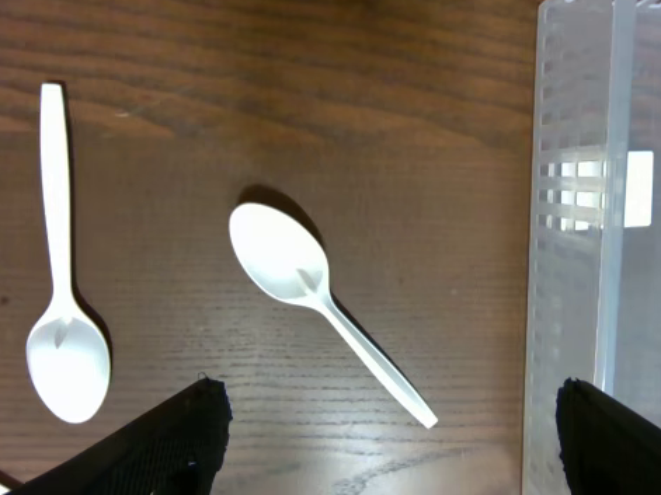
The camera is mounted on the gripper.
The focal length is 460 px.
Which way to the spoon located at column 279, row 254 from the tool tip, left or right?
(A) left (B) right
(A) left

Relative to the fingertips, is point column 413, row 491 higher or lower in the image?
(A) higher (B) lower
(B) lower

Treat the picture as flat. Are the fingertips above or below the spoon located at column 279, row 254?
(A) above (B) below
(B) below

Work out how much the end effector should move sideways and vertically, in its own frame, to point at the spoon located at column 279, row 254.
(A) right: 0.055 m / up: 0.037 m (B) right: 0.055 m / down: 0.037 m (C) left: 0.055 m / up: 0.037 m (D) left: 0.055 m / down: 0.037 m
(D) left: 0.055 m / down: 0.037 m

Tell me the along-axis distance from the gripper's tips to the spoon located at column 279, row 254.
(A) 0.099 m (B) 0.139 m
(B) 0.139 m

